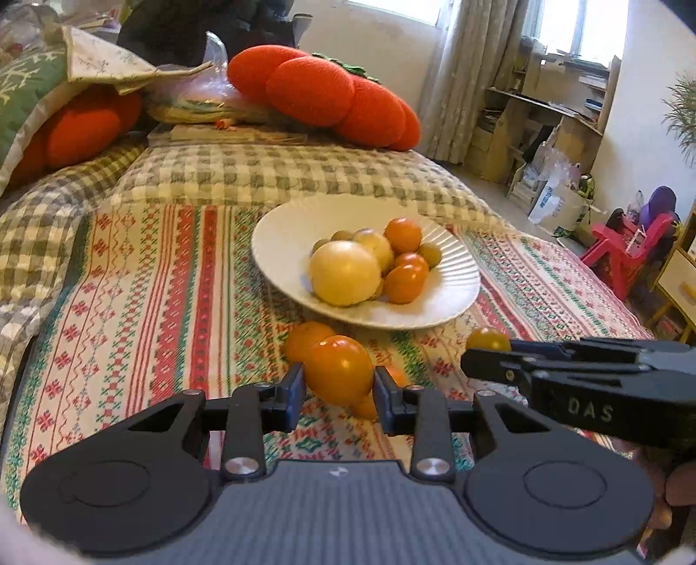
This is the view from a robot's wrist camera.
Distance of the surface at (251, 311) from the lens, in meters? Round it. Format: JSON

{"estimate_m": 0.27}

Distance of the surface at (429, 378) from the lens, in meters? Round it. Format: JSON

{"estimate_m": 0.24}

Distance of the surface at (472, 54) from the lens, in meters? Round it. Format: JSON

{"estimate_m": 1.63}

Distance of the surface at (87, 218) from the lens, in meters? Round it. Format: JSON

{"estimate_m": 0.27}

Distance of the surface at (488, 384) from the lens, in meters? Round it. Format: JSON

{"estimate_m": 0.24}

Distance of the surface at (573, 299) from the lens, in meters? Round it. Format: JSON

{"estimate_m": 0.38}

